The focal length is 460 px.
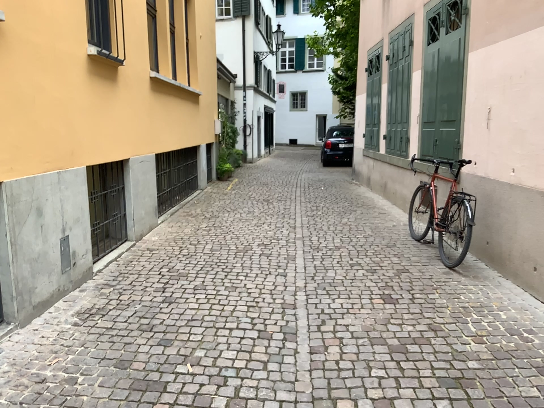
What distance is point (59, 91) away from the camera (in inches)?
144

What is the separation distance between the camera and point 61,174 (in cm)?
372

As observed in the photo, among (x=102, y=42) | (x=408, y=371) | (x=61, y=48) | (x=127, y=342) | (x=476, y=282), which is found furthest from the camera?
(x=102, y=42)

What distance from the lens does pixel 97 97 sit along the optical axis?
438 cm

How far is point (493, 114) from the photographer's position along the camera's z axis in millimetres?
4375

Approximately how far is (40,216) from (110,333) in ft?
3.42

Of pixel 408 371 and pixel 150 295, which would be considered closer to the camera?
pixel 408 371

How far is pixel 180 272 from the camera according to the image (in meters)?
4.48

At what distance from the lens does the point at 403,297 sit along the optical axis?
384 centimetres

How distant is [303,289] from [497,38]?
9.69 ft

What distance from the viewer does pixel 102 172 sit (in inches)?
185

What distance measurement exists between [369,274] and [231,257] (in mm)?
1496

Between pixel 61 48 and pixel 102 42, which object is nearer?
pixel 61 48

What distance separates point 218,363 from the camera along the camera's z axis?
9.24 feet

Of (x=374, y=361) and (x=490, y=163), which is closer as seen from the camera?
(x=374, y=361)

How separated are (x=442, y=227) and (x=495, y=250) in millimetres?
534

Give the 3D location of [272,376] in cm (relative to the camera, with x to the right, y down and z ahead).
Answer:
(3, 101, 269)

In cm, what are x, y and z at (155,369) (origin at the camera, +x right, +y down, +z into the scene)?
(-67, 99, 272)

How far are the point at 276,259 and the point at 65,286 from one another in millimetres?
2120

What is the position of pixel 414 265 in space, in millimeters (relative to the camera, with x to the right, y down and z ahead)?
(1503, 629, 4668)

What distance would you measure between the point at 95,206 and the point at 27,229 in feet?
3.93

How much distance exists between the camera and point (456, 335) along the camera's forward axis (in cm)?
312

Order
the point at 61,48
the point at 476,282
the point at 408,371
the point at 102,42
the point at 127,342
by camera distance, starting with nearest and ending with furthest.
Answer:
the point at 408,371
the point at 127,342
the point at 61,48
the point at 476,282
the point at 102,42
